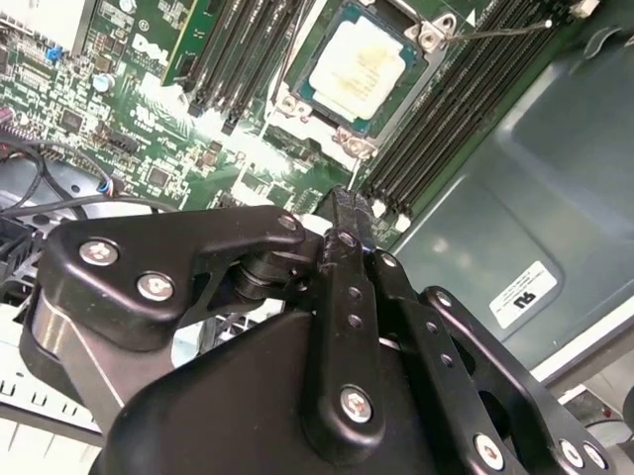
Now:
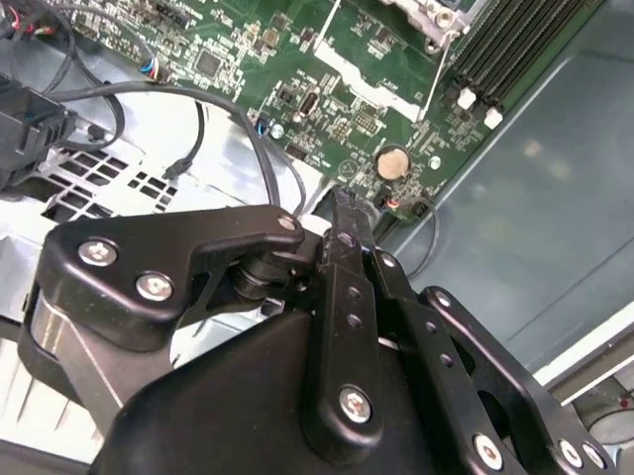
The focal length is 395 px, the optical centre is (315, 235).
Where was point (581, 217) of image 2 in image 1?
hidden
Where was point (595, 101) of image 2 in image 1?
[473, 226]
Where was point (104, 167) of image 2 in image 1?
hidden
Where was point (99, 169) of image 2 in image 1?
hidden
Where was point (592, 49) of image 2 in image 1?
[479, 174]
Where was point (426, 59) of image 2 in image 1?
[344, 173]
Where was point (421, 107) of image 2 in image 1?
hidden
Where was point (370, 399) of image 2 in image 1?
on the gripper
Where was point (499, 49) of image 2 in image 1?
[406, 167]
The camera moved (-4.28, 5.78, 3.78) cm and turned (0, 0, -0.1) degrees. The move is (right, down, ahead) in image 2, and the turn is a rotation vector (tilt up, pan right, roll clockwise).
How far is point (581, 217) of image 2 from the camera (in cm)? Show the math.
In image 1: hidden, so can't triangulate
Depth: about 15.8 cm
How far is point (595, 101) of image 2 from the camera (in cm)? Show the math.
In image 1: (473, 226)
Lens distortion: small
Corrected for the turn = (473, 226) rotated by (0, 0, 0.1) degrees = (473, 226)
Shift in y = 226 - 101 = 125 px
Pixels from centre = 226 - 235 = -9 px
Depth = (focal length * move down - pixels from centre * move ahead) / shift = (395 * 5.78 - (-9) * 3.78) / 125 = (2283.1 - (-34.02)) / 125 = 2317.12 / 125 = 18.5 cm
